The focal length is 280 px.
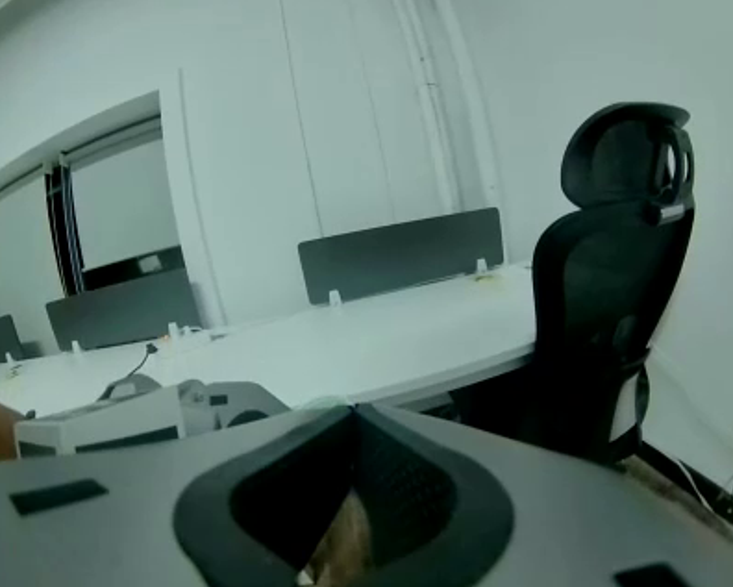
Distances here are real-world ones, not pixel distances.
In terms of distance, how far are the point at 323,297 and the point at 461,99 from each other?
1.04 meters

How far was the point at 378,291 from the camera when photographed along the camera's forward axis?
1057 millimetres

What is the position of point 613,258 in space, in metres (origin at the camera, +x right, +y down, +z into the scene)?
(0.428, -0.053, 0.397)

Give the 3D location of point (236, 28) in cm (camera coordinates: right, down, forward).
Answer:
(-55.6, -113.3, 83.8)

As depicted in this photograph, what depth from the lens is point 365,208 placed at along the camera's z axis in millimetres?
1094

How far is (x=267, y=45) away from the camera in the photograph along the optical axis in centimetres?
88.3

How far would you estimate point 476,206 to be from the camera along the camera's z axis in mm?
1143

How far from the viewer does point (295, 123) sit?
0.98 metres

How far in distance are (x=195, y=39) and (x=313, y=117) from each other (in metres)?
0.68

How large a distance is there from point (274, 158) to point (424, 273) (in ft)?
2.43

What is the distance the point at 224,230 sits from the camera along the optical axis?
39.95 inches

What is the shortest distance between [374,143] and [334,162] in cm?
18.6

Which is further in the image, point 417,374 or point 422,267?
point 422,267

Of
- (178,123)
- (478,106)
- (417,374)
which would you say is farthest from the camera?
(478,106)

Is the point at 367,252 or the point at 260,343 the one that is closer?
the point at 260,343

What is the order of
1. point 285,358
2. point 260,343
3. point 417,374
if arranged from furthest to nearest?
point 260,343
point 285,358
point 417,374

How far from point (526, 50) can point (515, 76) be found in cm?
12.2

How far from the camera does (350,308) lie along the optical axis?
38.18 inches

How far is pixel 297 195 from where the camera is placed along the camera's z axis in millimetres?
1038

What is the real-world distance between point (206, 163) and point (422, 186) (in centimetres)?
89.2

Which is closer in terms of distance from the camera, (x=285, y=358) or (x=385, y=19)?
(x=285, y=358)

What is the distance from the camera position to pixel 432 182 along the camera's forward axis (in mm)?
1118

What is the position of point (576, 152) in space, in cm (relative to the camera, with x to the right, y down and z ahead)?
(33.4, -21.5, 35.4)
